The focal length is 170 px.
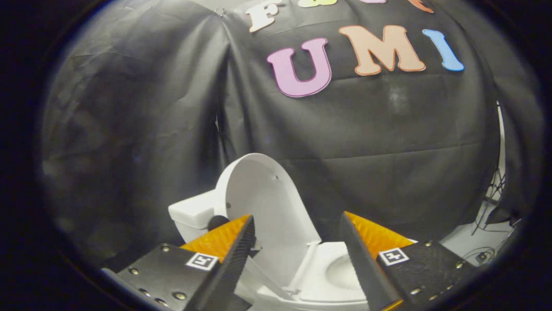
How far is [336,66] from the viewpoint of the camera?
0.633 m

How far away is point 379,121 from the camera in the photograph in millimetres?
601

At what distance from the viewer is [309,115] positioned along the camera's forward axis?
0.735 meters

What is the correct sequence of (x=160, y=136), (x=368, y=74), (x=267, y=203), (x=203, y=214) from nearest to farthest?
1. (x=203, y=214)
2. (x=267, y=203)
3. (x=160, y=136)
4. (x=368, y=74)

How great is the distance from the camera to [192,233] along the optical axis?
27.4cm

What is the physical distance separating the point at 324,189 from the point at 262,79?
696mm

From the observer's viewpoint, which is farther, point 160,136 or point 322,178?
point 322,178

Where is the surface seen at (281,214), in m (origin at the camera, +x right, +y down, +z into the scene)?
(0.011, 0.197, 0.471)

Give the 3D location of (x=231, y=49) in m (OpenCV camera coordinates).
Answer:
(-0.284, -0.693, 0.789)

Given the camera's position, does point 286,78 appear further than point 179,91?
Yes

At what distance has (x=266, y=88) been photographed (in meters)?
0.805

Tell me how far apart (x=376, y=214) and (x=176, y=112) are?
0.962 m

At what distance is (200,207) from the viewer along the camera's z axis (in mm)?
294

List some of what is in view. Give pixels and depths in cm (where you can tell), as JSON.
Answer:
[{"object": "tank", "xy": [193, 213], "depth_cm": 26.2}, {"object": "seat", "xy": [324, 281]}, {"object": "lid", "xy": [266, 203], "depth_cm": 43.2}, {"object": "square black-and-white marker tag", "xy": [203, 260]}]

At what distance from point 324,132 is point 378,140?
23.9 centimetres

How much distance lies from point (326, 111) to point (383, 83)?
0.299 metres

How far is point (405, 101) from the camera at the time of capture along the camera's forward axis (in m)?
0.530

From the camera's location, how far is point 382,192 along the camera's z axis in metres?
0.621
